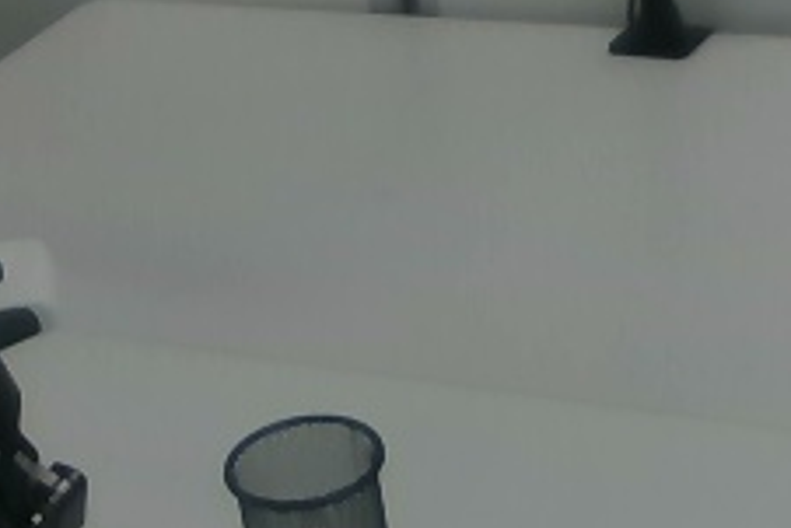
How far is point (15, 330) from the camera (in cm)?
111.6
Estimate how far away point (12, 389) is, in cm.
117.2
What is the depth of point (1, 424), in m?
1.16
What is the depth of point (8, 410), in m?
1.17
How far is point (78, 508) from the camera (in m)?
1.20
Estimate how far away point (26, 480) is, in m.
1.18
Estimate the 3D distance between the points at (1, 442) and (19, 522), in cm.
6.3
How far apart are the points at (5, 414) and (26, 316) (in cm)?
7.4
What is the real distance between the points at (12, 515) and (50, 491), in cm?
4.2
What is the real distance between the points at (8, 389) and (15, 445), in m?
0.03
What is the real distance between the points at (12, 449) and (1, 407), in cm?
2.5
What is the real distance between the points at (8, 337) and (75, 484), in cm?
10.2
